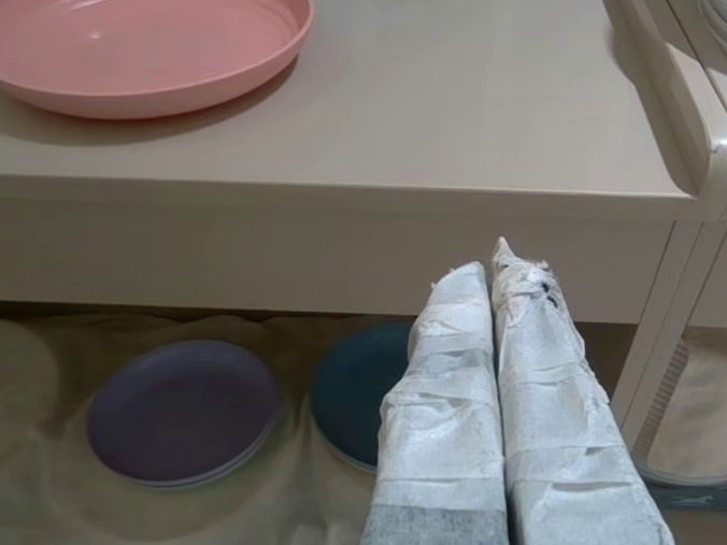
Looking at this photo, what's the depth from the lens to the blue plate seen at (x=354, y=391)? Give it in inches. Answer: 29.5 inches.
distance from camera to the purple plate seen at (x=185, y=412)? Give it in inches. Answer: 30.0 inches.
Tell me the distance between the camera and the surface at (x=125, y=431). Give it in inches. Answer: 29.1 inches.
